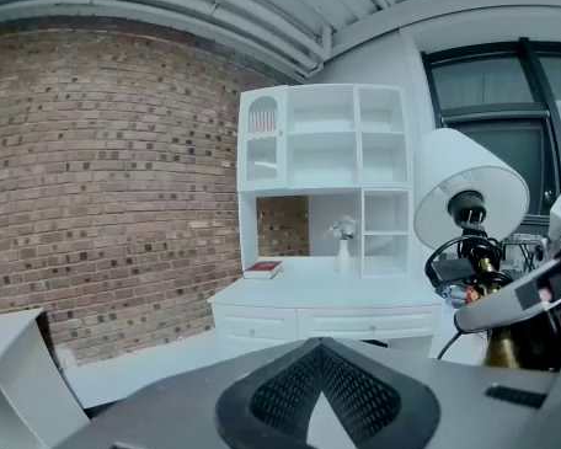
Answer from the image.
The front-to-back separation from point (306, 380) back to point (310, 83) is 154.9 cm.
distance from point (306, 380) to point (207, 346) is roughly 122.8 cm
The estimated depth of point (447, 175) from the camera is 14.7 cm.
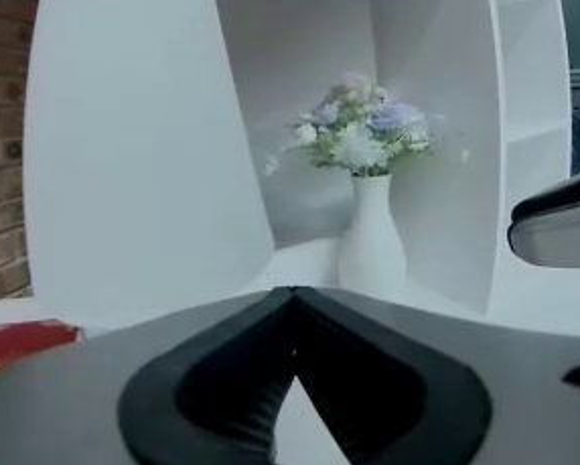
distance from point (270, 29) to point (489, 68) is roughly 57.4 cm
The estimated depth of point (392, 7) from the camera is 37.3 cm.
